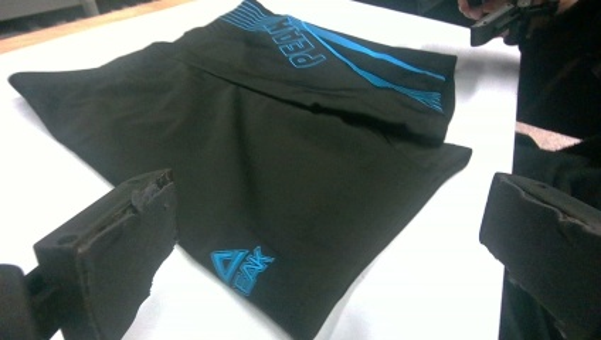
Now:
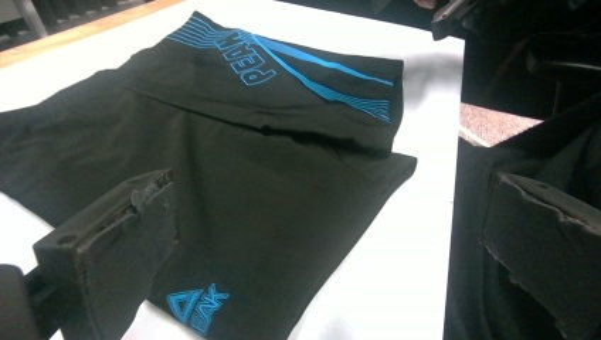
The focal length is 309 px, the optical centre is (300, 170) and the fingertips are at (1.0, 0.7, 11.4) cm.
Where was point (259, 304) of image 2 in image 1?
[305, 271]
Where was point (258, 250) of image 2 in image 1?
[304, 220]
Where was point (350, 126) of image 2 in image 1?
[402, 112]
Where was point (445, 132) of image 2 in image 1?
[501, 127]
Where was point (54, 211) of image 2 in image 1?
[106, 164]
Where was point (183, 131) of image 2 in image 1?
[232, 102]
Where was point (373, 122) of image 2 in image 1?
[426, 110]
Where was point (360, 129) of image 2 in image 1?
[413, 115]
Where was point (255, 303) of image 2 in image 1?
[301, 270]
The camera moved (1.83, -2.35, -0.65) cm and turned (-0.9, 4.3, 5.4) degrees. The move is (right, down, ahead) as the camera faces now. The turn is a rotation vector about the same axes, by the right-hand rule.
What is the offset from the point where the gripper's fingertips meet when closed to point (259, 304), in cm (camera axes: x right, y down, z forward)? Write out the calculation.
Same point in image 1: (305, 271)
Lens distortion: small
With the camera's turn undone = (305, 271) rotated by (0.9, -4.3, -5.4) degrees = (291, 266)
Parallax in y = 266 - 304 = -38 px
Pixels from centre = 266 - 170 = 96 px
Depth = (focal length · move down - pixels from centre · move ahead) / parallax = (309 · (-2.35) - 96 · (-0.65)) / (-38) = (-726.15 - (-62.4)) / (-38) = -663.75 / (-38) = 17.5 cm
Right of the camera = (x - centre x) · depth / focal length = (259 - 300) · 17.5 / 309 = -2.3 cm
Down from the camera = (y - centre y) · depth / focal length = (304 - 170) · 17.5 / 309 = 7.6 cm
Offset = (right, down, depth) - fingertips = (-2.3, 7.6, 17.5) - (1.0, 0.7, 11.4) = (-3.3, 6.9, 6.1) cm
Between the fingers? no
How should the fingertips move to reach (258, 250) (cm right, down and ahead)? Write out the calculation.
Same point in image 1: (304, 220)
Lens distortion: small
With the camera's turn undone = (304, 220) rotated by (0.9, -4.3, -5.4) degrees = (285, 216)
Parallax in y = 216 - 250 = -34 px
Pixels from centre = 216 - 170 = 46 px
Depth = (focal length · move down - pixels from centre · move ahead) / parallax = (309 · (-2.35) - 46 · (-0.65)) / (-34) = (-726.15 - (-29.9)) / (-34) = -696.25 / (-34) = 20.5 cm
Right of the camera = (x - centre x) · depth / focal length = (258 - 300) · 20.5 / 309 = -2.8 cm
Down from the camera = (y - centre y) · depth / focal length = (250 - 170) · 20.5 / 309 = 5.3 cm
Offset = (right, down, depth) - fingertips = (-2.8, 5.3, 20.5) - (1.0, 0.7, 11.4) = (-3.8, 4.6, 9.1) cm
Between the fingers? no
